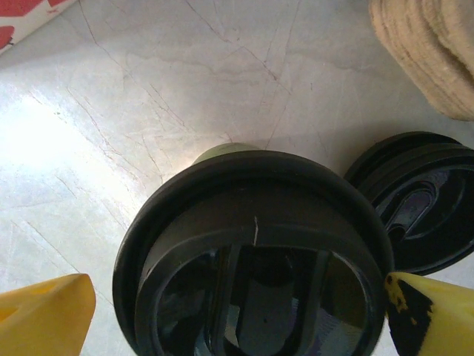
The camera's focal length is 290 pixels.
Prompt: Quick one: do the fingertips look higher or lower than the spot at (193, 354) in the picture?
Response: higher

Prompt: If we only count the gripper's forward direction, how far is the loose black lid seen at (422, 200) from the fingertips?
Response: 86 mm

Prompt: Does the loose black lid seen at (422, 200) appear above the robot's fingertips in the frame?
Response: yes

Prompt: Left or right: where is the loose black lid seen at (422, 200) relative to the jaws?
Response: right

